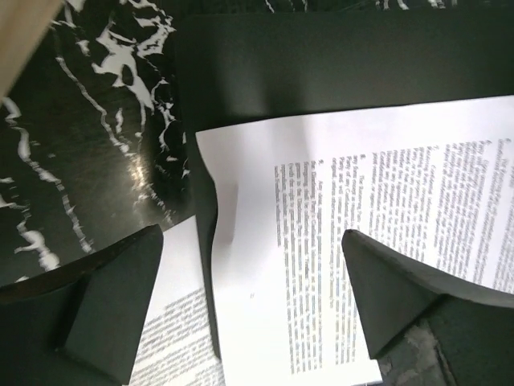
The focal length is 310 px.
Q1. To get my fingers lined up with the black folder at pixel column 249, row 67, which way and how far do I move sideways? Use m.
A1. Left 0.003 m

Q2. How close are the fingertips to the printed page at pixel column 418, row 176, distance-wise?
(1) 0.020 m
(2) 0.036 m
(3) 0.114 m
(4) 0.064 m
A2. 3

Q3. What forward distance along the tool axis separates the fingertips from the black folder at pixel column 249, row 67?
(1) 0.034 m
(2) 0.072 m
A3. 2

